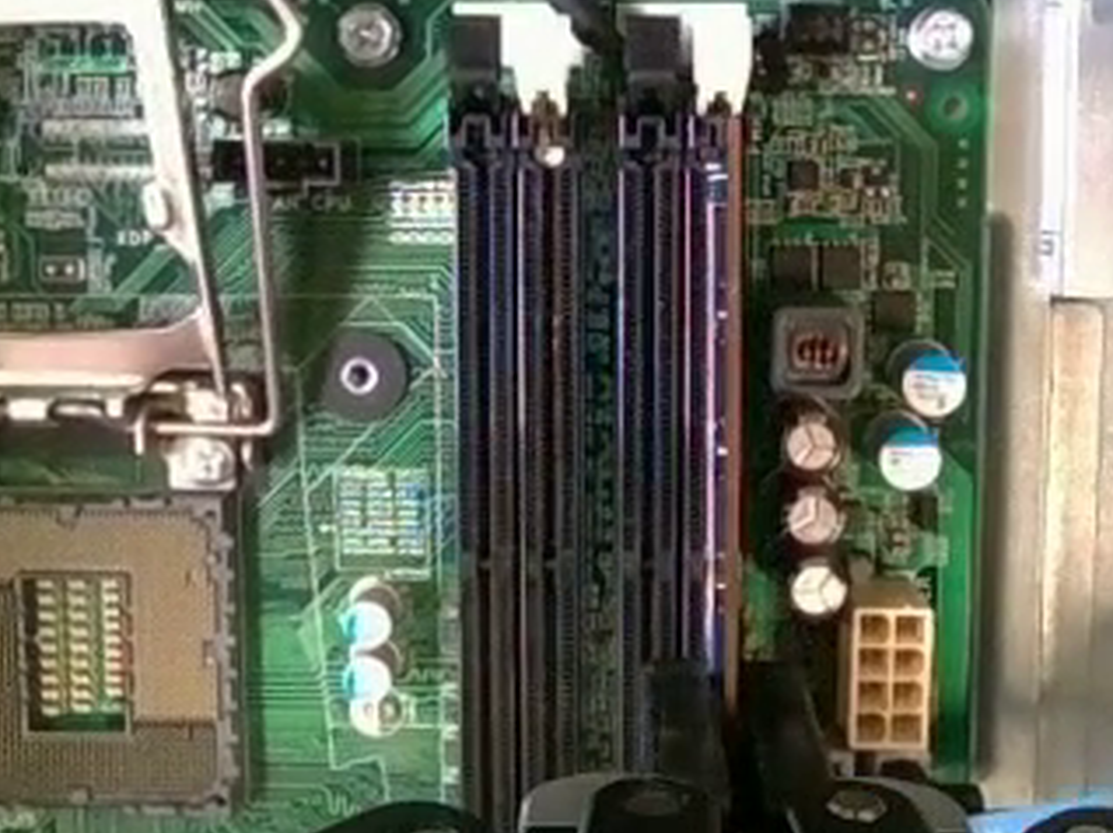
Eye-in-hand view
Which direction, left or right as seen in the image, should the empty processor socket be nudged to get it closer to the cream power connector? right
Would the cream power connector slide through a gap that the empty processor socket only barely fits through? yes
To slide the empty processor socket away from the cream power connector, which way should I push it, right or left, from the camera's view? left
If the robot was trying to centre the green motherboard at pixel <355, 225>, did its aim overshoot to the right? yes
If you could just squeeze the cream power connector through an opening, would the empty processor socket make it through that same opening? no
